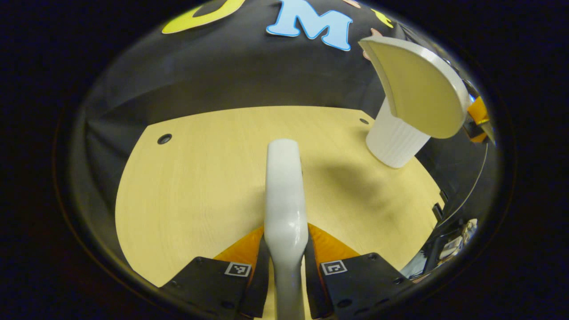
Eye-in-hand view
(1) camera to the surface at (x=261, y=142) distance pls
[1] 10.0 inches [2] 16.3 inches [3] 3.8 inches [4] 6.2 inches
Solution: [2]
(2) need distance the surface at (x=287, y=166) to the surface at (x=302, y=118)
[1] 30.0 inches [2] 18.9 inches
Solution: [2]
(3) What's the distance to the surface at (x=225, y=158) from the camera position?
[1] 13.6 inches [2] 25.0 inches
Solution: [1]
